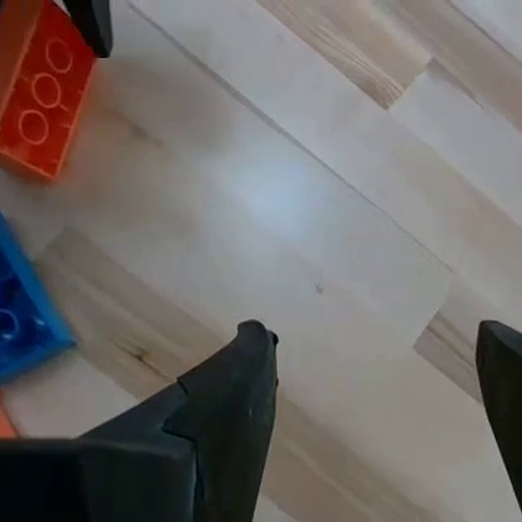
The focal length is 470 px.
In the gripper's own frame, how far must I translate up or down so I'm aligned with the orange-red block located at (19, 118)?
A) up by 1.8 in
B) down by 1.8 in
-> A
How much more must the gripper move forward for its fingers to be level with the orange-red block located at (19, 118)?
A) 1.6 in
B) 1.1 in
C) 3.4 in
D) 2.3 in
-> C
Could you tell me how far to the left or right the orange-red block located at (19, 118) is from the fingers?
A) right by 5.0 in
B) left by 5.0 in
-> B
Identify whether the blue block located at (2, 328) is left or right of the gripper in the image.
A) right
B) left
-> B
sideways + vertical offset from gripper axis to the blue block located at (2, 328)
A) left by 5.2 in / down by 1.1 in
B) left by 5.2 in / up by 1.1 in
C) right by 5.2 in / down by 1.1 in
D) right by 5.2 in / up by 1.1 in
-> A
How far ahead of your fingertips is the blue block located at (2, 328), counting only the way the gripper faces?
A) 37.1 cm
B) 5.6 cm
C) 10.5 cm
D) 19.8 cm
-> B
